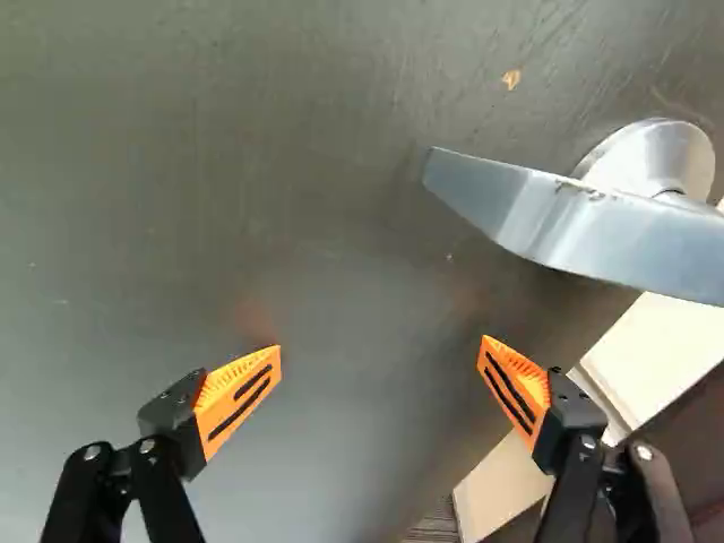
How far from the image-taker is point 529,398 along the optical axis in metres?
0.126

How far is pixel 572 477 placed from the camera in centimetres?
9.0

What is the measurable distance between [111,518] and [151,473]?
0.054ft

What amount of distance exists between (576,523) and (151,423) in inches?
5.78

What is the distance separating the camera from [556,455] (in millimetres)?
110

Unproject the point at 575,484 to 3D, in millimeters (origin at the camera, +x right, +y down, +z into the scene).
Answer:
(69, 68, 88)

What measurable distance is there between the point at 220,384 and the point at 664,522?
172 mm

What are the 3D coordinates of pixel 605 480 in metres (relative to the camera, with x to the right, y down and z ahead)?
(0.090, 0.076, 0.100)

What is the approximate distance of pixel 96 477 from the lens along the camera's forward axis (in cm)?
8.6

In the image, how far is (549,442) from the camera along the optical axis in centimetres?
11.3

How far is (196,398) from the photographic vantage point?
118 millimetres

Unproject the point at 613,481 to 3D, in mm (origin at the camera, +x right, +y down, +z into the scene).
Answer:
(93, 76, 100)

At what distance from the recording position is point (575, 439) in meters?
0.104

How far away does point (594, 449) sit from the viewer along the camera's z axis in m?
0.100

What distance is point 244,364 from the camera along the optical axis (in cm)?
15.0
